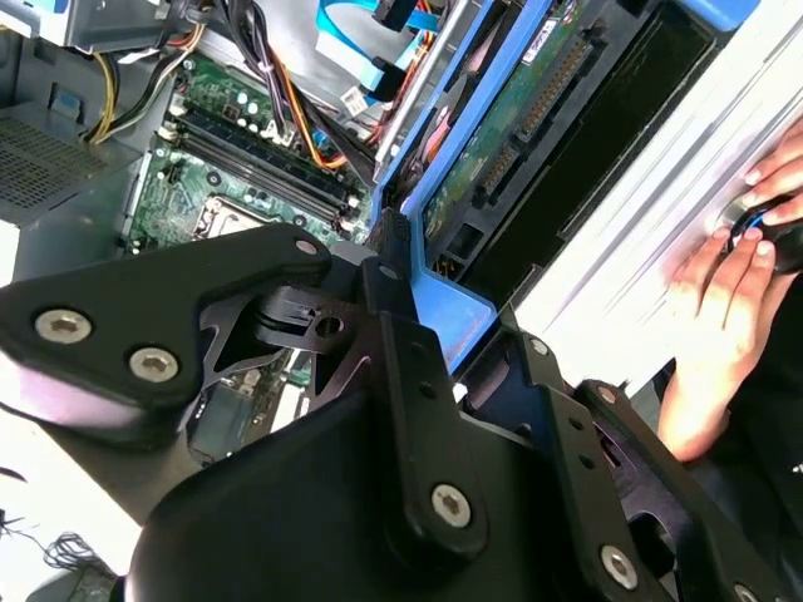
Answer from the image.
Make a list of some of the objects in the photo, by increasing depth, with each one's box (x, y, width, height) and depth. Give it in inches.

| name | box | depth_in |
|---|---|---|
| blue flat cable | [373, 0, 179, 372] | 5.1 |
| green motherboard | [423, 0, 164, 241] | 5.3 |
| blue flat cable | [316, 0, 122, 90] | 7.9 |
| black wire bundle | [215, 0, 71, 135] | 11.3 |
| black wire bundle | [109, 55, 67, 75] | 14.2 |
| green motherboard | [127, 55, 243, 197] | 14.9 |

